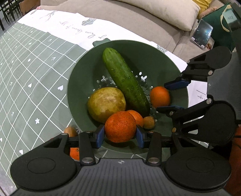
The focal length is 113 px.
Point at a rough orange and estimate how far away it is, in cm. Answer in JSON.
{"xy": [120, 126], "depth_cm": 13.0}
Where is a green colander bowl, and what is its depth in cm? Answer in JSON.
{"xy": [150, 51], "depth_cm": 20.0}
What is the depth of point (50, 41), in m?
0.282
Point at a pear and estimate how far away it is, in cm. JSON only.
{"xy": [106, 104], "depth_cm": 16.8}
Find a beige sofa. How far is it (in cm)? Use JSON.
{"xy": [135, 22], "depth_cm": 34.4}
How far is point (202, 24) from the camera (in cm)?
30.7
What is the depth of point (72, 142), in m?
0.087
